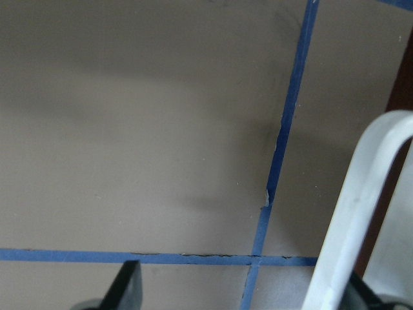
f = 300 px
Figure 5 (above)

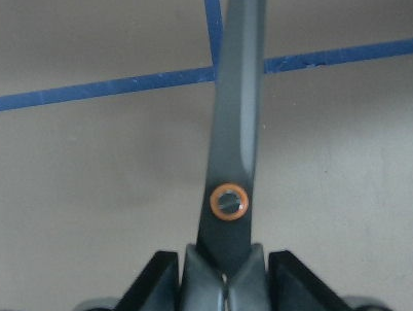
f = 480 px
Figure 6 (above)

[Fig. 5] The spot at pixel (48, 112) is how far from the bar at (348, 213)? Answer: Approx. 19.6 cm
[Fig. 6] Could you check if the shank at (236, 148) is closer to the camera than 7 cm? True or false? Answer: False
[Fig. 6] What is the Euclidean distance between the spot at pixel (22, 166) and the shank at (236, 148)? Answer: Approx. 23.6 cm
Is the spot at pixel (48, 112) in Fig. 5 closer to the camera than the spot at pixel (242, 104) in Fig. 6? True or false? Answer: False
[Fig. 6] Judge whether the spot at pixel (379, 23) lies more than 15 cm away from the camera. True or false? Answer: True
